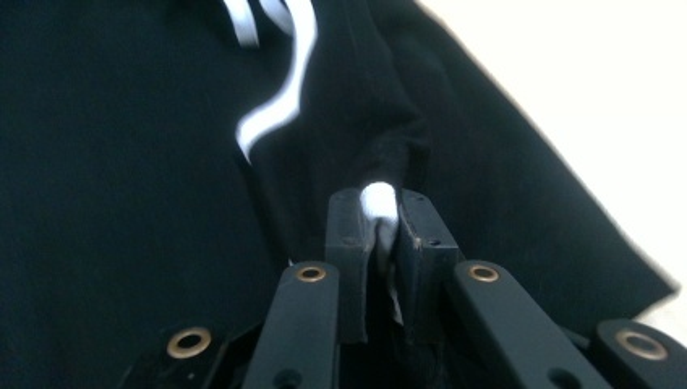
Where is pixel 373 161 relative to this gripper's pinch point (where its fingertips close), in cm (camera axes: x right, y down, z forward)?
(0.2, -2.1, 1.5)

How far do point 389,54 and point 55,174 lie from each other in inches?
6.08

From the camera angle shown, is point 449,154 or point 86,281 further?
point 449,154

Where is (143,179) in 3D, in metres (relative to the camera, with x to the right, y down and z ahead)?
(-0.079, -0.007, 0.140)

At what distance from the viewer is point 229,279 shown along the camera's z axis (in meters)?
0.119

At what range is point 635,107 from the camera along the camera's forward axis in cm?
19.6

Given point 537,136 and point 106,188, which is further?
point 537,136

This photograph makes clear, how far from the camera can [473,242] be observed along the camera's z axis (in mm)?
131

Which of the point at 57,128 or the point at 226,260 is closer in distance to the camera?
the point at 226,260

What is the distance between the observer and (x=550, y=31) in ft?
0.746

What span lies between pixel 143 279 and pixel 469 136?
0.143 meters

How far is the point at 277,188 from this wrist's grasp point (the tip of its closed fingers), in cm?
4.0

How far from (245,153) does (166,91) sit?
0.191 feet

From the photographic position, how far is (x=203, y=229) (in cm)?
12.9

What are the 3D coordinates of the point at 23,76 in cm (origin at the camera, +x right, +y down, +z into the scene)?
(-15.6, -5.8, 17.1)

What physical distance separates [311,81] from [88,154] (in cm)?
10.1

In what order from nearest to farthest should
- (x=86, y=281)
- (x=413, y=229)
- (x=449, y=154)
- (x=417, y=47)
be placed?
1. (x=413, y=229)
2. (x=86, y=281)
3. (x=449, y=154)
4. (x=417, y=47)

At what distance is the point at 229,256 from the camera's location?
0.406 feet

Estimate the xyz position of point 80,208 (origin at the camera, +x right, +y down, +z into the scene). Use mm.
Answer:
(-100, 5, 133)

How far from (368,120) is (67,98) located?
14.3 centimetres

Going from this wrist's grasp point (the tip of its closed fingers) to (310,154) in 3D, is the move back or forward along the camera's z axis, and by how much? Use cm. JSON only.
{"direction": "forward", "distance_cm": 2.8}

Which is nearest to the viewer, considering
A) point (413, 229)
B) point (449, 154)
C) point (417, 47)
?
point (413, 229)

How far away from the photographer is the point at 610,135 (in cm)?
18.3

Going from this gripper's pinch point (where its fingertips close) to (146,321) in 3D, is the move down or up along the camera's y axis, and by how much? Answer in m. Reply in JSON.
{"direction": "down", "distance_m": 0.032}

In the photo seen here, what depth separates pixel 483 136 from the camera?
161 millimetres

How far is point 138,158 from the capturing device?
14.6cm

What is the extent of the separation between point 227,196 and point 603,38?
259 millimetres
